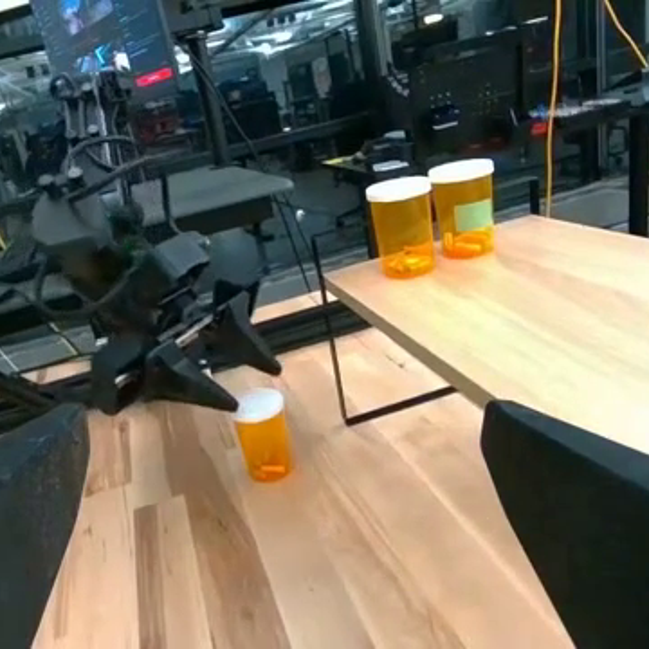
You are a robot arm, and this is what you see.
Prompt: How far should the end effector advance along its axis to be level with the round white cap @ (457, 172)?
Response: 34.1 centimetres.

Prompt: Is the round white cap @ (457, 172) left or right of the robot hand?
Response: Right.

